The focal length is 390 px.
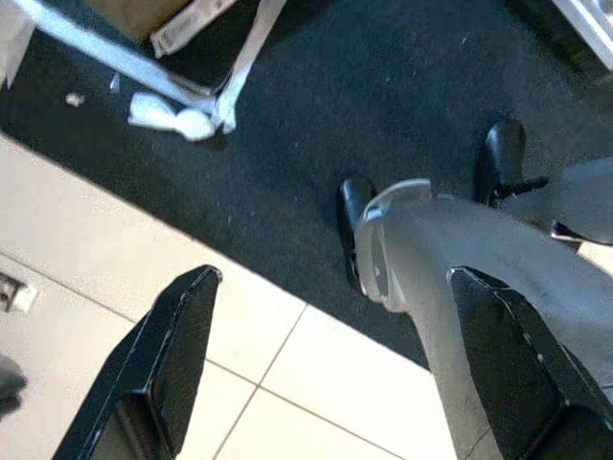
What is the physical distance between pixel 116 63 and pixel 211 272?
626mm

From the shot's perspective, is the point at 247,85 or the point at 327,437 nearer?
the point at 247,85

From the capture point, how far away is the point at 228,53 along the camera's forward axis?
0.60 m

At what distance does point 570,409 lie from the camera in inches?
2.56

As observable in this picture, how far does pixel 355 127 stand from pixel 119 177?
1.294ft

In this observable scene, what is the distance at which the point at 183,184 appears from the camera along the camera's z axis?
2.074 feet

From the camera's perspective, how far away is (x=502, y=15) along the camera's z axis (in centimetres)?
60.7

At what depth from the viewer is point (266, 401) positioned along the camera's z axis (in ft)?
2.36

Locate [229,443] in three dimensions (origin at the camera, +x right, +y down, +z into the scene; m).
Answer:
(-0.163, 0.408, 0.735)

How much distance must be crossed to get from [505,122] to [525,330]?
2.129 ft

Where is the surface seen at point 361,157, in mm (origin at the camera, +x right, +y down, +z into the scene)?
(77, -118, 635)

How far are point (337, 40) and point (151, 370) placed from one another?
2.057ft

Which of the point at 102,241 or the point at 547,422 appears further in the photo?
the point at 102,241

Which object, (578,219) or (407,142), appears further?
(407,142)

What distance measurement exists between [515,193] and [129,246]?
623mm

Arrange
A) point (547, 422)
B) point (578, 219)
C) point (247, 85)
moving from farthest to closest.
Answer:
point (247, 85) > point (578, 219) > point (547, 422)

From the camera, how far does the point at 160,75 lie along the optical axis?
600mm

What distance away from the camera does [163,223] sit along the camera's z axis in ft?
2.11

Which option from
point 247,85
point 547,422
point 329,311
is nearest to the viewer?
point 547,422

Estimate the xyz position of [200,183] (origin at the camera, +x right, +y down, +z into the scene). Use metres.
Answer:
(-0.186, -0.076, 0.633)

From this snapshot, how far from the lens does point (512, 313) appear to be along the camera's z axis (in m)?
0.08

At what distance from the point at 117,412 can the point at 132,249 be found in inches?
25.70

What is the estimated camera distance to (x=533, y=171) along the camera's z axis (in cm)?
65.0
